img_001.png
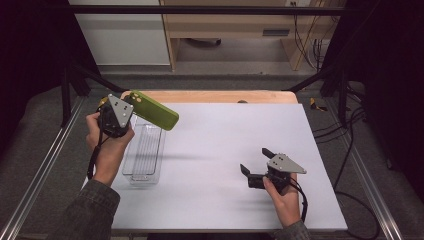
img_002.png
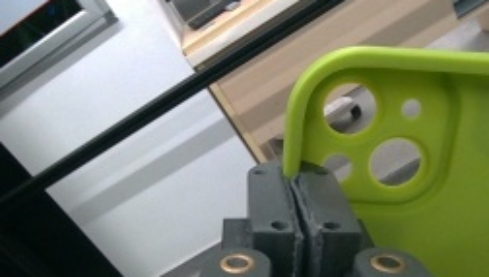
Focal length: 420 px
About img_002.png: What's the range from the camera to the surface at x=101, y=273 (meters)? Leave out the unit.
1.3
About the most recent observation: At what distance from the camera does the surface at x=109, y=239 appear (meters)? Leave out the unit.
1.5
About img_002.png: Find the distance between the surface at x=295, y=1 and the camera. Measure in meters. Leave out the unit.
1.3
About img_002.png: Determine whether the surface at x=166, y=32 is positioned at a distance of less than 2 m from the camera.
Yes
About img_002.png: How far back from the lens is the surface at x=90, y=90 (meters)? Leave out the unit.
1.3
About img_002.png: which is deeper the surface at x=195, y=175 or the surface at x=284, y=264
surface at x=195, y=175
